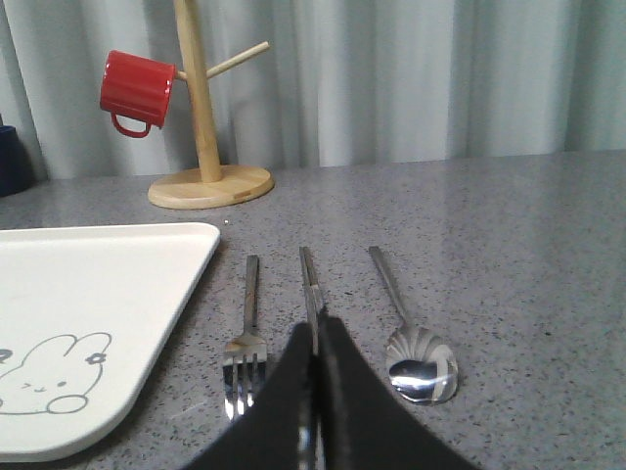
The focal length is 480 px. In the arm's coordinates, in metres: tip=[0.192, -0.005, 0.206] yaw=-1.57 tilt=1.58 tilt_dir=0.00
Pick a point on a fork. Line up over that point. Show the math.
Fork: at (246, 357)
Where the gripper would land: below the picture
Offset right in the picture ≈ -0.043 m
Offset up in the picture ≈ 0.115 m
Picture right, in the arm's axes = (cos(yaw), sin(yaw)) = (cos(-1.57), sin(-1.57)) = (0.001, -1.000)
Picture up, in the arm's axes = (-sin(yaw), cos(yaw)) = (1.000, 0.001)
Move = offset right * picture right + offset up * picture up = -0.043 * (0.001, -1.000) + 0.115 * (1.000, 0.001) = (0.115, 0.043) m
Goal = tip + move = (0.192, -0.005) + (0.115, 0.043) = (0.307, 0.038) m
Length of the move = sqrt(0.115^2 + 0.043^2) = 0.123 m
Lined up to begin with (within 0.02 m)? 0.123 >= 0.02, so no
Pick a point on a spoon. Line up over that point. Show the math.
Spoon: at (421, 363)
Where the gripper would land: below the picture
Offset right in the picture ≈ 0.047 m
Offset up in the picture ≈ 0.112 m
Picture right, in the arm's axes = (cos(yaw), sin(yaw)) = (cos(-1.57), sin(-1.57)) = (0.001, -1.000)
Picture up, in the arm's axes = (-sin(yaw), cos(yaw)) = (1.000, 0.001)
Move = offset right * picture right + offset up * picture up = 0.047 * (0.001, -1.000) + 0.112 * (1.000, 0.001) = (0.112, -0.047) m
Goal = tip + move = (0.192, -0.005) + (0.112, -0.047) = (0.304, -0.052) m
Length of the move = sqrt(0.112^2 + (-0.047)^2) = 0.121 m
Lined up to begin with (within 0.02 m)? 0.121 >= 0.02, so no
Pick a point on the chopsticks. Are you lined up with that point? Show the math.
Chopsticks: at (308, 279)
Where the gripper would land: below the picture
Offset right in the picture ≈ -0.013 m
Offset up in the picture ≈ 0.224 m
Picture right, in the arm's axes = (cos(yaw), sin(yaw)) = (cos(-1.57), sin(-1.57)) = (0.001, -1.000)
Picture up, in the arm's axes = (-sin(yaw), cos(yaw)) = (1.000, 0.001)
Move = offset right * picture right + offset up * picture up = -0.013 * (0.001, -1.000) + 0.224 * (1.000, 0.001) = (0.224, 0.013) m
Goal = tip + move = (0.192, -0.005) + (0.224, 0.013) = (0.416, 0.008) m
Length of the move = sqrt(0.224^2 + 0.013^2) = 0.224 m
Lined up (within 0.02 m)? 0.224 >= 0.02, so no
